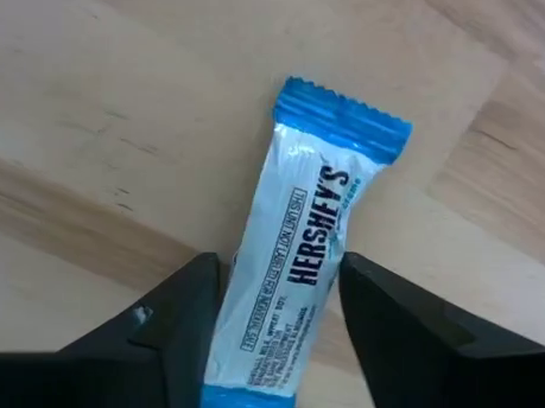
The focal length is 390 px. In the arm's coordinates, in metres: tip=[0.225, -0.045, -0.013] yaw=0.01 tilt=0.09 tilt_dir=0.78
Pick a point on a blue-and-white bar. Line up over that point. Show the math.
Blue-and-white bar: at (302, 238)
Where the gripper would land: (286, 274)
Error right in the image ≈ 0.001 m
Error up in the image ≈ 0.015 m
Image right, in the arm's axes = (cos(yaw), sin(yaw)) = (cos(0.01), sin(0.01)) = (1.000, 0.010)
Image up, in the arm's axes = (-sin(yaw), cos(yaw)) = (-0.010, 1.000)
Move = error right × image right + error up × image up = 0.001 × (1.000, 0.010) + 0.015 × (-0.010, 1.000) = (0.001, 0.015) m
New position = tip + move = (0.225, -0.045) + (0.001, 0.015) = (0.226, -0.030) m
Distance to move = √(0.001² + 0.015²) = 0.015 m
Lined up to begin with (within 0.02 m)? 0.015 < 0.02, so yes
